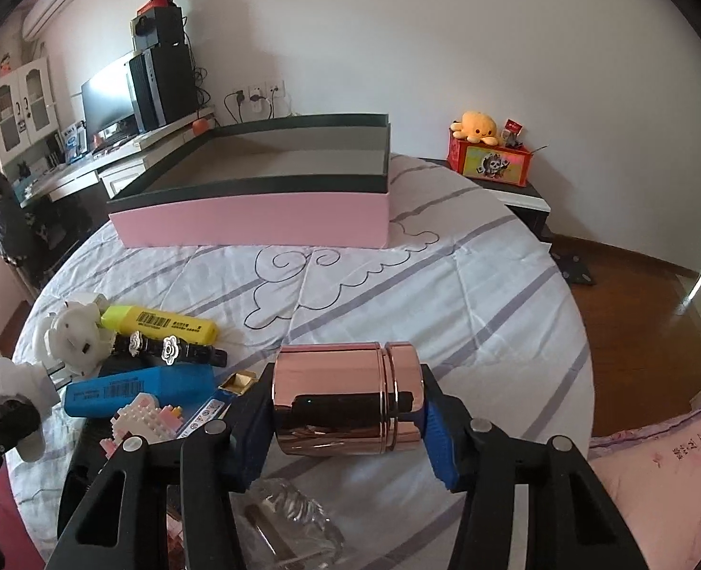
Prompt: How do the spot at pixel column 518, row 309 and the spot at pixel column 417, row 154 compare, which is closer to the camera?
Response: Closer: the spot at pixel column 518, row 309

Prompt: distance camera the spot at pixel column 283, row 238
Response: 22.6 centimetres.

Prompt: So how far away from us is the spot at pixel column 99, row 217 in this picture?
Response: I'd estimate 164.8 centimetres.

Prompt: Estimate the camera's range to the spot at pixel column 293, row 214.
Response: Roughly 21.1 centimetres.

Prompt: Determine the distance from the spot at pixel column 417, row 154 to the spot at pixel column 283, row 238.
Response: Straight line: 120.8 centimetres.

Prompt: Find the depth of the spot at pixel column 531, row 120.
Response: 100.0 centimetres, roughly.

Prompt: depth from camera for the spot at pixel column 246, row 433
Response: About 7.2 centimetres from the camera.

